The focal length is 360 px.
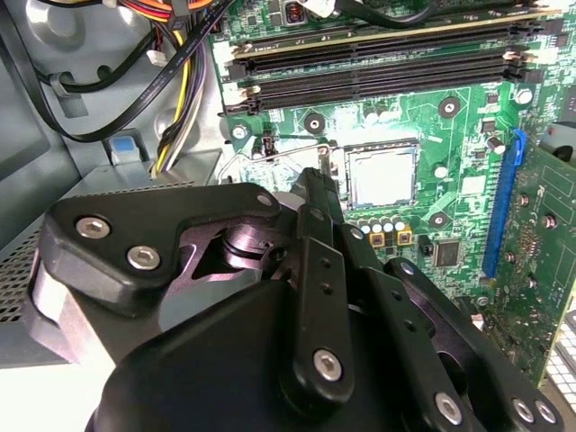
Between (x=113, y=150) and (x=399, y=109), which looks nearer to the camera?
(x=399, y=109)

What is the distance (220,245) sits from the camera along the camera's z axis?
0.366 feet

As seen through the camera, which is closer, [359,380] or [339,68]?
[359,380]

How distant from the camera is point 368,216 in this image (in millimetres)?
233

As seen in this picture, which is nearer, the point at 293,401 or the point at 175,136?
the point at 293,401

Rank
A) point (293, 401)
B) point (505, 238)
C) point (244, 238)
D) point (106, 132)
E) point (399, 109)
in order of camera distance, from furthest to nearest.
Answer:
1. point (505, 238)
2. point (399, 109)
3. point (106, 132)
4. point (244, 238)
5. point (293, 401)

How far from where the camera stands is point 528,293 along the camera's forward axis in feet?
0.671

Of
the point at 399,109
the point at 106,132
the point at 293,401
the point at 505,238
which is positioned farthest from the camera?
the point at 505,238

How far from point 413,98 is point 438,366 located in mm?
158

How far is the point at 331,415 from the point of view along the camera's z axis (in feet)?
0.197

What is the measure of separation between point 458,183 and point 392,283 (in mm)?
150

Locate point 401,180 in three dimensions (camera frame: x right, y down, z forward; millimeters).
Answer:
(70, -20, 216)

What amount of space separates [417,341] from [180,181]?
5.95 inches

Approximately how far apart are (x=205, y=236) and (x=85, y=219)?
0.031m

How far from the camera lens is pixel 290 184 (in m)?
0.226

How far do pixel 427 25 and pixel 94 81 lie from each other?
0.586 feet

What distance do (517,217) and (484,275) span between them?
69 millimetres

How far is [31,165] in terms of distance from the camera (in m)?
0.197

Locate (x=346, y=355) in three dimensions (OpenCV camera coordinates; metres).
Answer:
(0.011, 0.027, 0.067)

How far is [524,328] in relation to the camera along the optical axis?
8.45 inches

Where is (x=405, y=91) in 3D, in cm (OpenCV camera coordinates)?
(6.3, -6.5, 18.9)

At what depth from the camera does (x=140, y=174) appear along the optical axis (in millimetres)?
211

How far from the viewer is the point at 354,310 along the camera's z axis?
94mm
